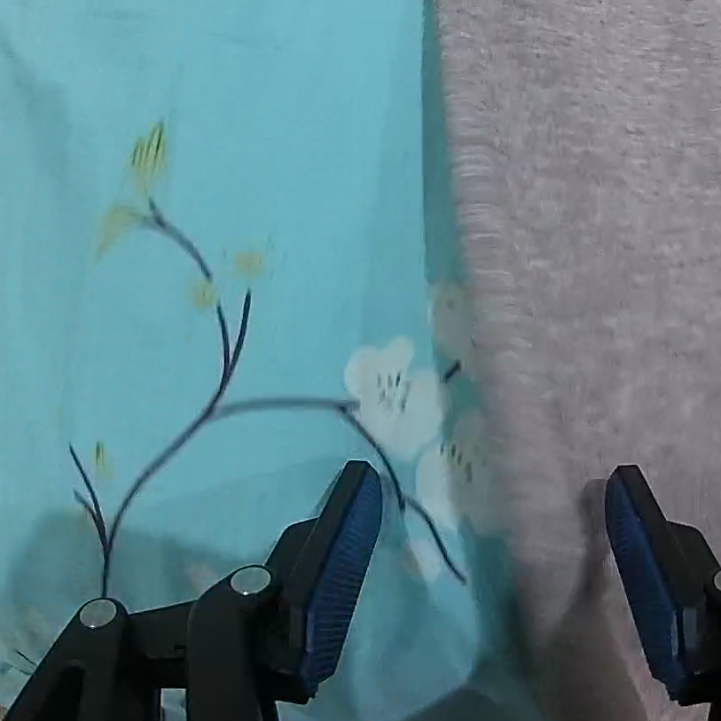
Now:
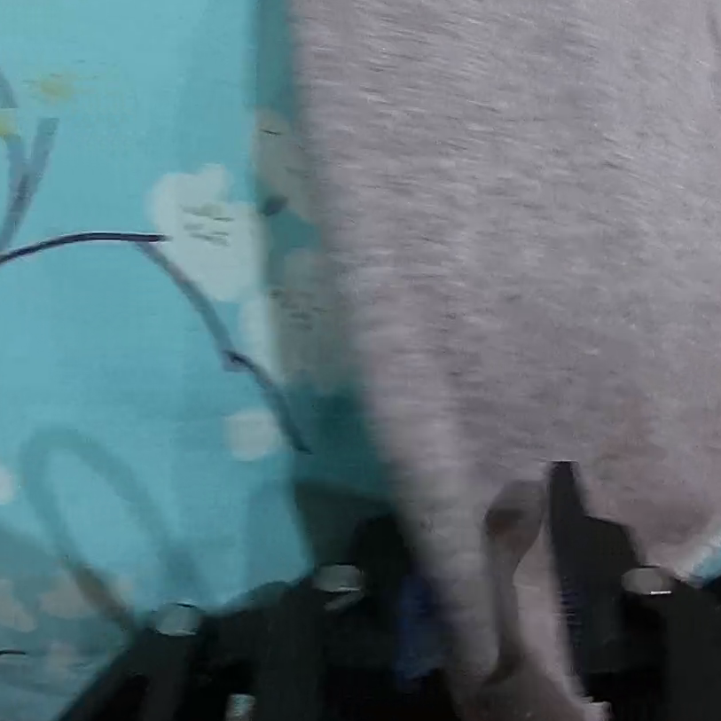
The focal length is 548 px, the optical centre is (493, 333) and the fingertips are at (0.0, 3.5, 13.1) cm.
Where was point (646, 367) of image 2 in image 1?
out of view
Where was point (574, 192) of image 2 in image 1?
out of view
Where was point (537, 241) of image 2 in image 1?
[697, 390]
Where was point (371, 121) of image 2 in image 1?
[534, 288]
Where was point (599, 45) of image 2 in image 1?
out of view
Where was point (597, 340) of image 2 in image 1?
out of view
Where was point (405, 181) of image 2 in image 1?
[566, 345]
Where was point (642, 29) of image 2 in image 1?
out of view
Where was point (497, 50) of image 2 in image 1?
[662, 189]
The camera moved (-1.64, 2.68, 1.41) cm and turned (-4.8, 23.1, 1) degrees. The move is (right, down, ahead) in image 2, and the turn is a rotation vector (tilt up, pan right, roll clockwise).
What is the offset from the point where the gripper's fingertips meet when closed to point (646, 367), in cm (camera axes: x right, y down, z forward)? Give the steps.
Same point in image 1: out of view, so can't triangulate
Estimated depth ≈ 15.8 cm
Right of the camera = (x − centre x) × depth / focal length = (646 − 493) × 15.8 / 548 = 4.4 cm
Down from the camera = (y − centre y) × depth / focal length = (367 − 333) × 15.8 / 548 = 1.0 cm
From the fingertips = (right, down, depth) − fingertips = (4.4, 1.0, 15.8) − (0.0, 3.5, 13.1) = (4.4, -2.5, 2.7) cm
Would the fingertips close on that exact spot? no
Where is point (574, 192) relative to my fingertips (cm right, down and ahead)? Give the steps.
Same point in image 1: out of view, so can't triangulate
Estimated depth ≈ 15.5 cm
Right of the camera ≈ 2.4 cm
Down from the camera ≈ -4.1 cm
From the fingertips = (right, down, depth) − fingertips = (2.4, -4.1, 15.5) − (0.0, 3.5, 13.1) = (2.4, -7.6, 2.4) cm
Would the fingertips close on that exact spot? no
